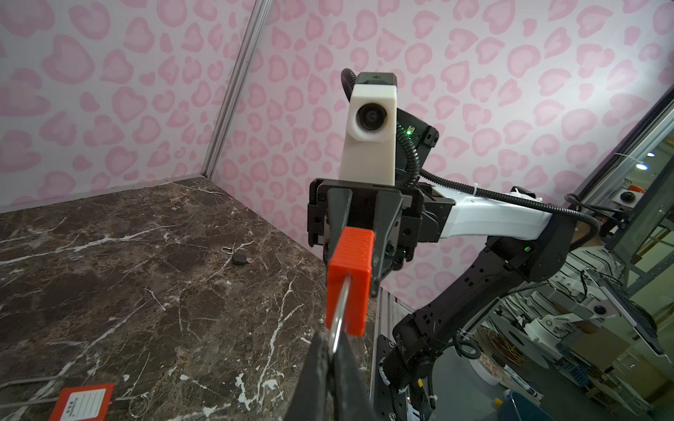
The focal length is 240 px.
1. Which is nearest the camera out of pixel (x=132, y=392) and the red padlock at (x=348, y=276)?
red padlock at (x=348, y=276)
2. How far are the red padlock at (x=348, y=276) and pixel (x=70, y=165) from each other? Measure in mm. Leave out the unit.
660
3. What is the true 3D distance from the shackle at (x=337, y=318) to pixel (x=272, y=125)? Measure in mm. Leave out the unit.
783
